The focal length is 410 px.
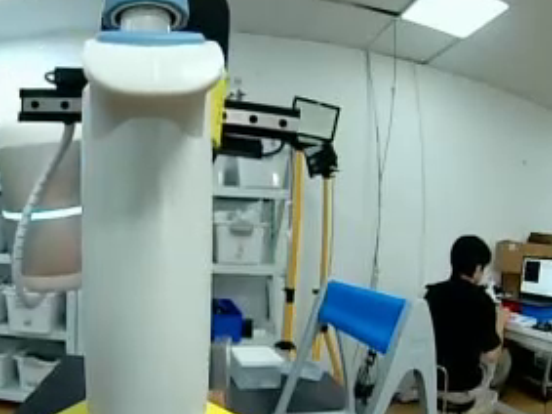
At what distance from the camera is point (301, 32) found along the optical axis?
2.939 metres

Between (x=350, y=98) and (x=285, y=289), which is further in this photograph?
(x=350, y=98)

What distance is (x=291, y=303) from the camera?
214.9cm

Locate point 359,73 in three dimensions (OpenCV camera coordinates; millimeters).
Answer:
(714, -1048, 3133)

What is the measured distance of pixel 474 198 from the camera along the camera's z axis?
3.322 m

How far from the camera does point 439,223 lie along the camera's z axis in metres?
3.199

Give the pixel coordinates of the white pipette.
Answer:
(149, 289)

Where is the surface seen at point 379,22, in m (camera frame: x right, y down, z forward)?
(0.828, -1.316, 2.734)

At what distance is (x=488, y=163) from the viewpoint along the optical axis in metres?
3.403

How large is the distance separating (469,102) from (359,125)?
4.154ft

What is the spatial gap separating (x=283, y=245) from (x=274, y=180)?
1.801 ft

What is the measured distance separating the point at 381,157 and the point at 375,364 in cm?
152.0

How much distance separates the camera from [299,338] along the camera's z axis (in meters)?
2.748

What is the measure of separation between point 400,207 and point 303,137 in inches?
51.26

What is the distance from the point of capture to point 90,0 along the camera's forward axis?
2.278m

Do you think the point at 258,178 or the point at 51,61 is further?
the point at 51,61

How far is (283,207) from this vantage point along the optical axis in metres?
2.668

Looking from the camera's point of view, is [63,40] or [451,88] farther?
[451,88]
